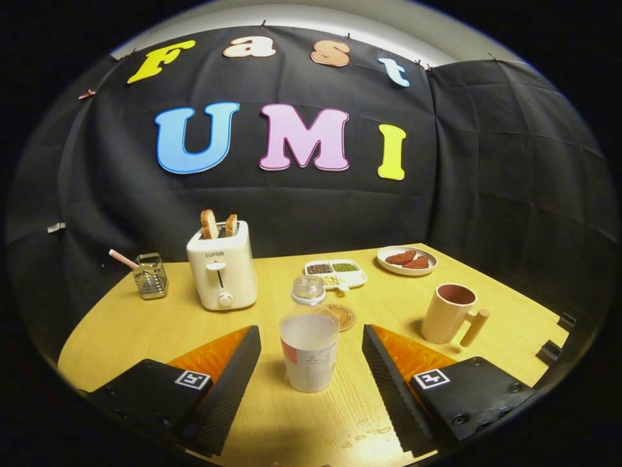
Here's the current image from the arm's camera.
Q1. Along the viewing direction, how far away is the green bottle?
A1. No green bottle in view, so I can't say.

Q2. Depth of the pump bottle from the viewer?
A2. I can't tell, because I don't see any pump bottle.

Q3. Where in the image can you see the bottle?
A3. column 309, row 344

